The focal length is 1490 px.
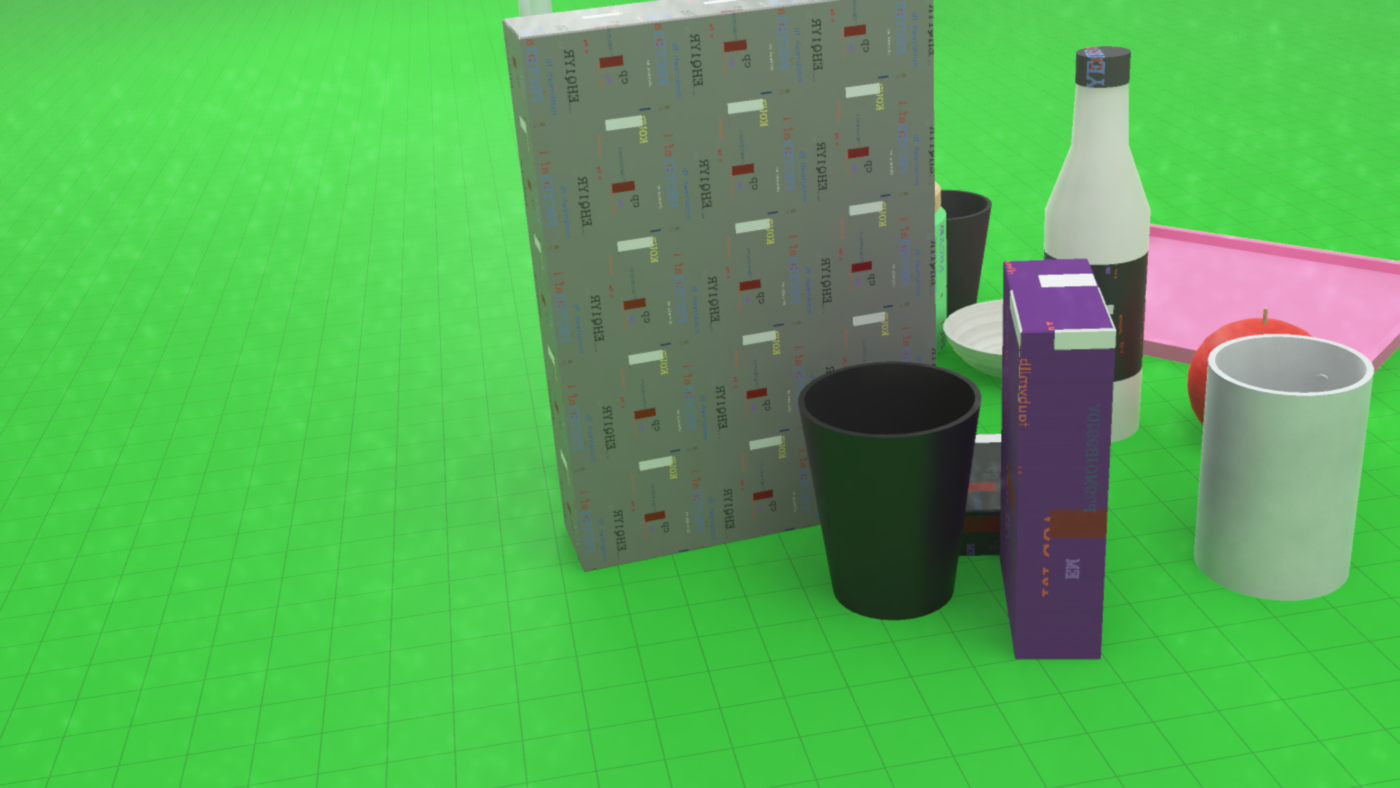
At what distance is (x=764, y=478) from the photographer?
818mm

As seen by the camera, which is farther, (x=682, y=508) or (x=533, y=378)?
(x=533, y=378)

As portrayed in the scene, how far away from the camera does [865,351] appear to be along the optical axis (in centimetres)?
80.5

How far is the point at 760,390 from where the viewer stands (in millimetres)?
797

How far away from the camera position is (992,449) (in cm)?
84.8

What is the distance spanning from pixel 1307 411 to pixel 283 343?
0.766m

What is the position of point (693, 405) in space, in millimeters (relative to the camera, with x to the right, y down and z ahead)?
(-3, 6, 790)

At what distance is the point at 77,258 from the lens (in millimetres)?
1403

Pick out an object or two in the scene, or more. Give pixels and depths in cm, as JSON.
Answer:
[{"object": "mug", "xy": [1281, 465], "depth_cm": 70.9}]

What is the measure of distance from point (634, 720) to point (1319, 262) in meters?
0.733

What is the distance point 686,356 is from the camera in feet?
2.551

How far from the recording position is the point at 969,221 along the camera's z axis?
3.503 feet

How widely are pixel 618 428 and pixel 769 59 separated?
0.204 metres

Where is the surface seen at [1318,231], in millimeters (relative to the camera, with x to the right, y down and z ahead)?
(507, -133, 1225)

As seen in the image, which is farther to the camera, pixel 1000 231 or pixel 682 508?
pixel 1000 231

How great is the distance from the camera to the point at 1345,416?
2.295 feet

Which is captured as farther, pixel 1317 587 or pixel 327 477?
pixel 327 477

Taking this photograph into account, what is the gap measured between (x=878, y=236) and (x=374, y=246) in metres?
0.711
